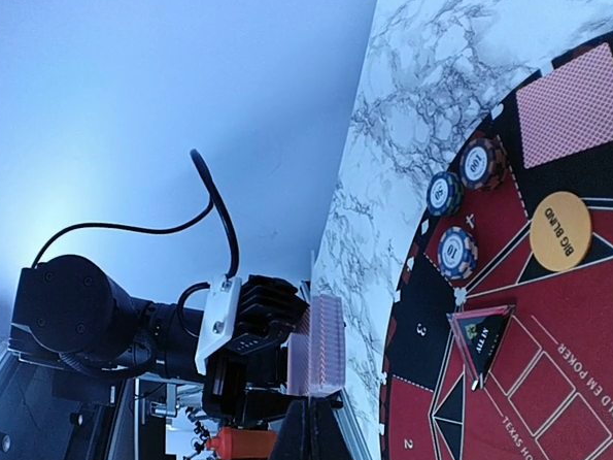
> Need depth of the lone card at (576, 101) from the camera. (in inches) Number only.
6.7
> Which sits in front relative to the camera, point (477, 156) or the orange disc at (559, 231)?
orange disc at (559, 231)
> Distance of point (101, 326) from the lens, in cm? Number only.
16.5
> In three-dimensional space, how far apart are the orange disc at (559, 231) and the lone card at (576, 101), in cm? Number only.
8.5
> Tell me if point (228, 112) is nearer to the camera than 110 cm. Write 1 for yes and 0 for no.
1
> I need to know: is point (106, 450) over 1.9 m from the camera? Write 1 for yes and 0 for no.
1
